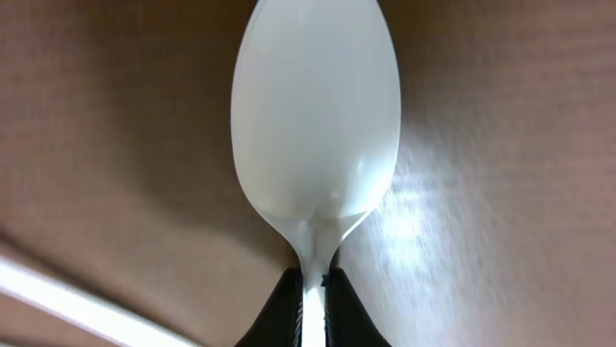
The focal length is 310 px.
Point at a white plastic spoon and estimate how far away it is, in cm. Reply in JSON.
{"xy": [315, 104], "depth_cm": 6.7}
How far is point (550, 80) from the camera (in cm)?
6.7
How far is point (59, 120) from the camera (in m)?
0.074
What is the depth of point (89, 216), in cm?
9.0
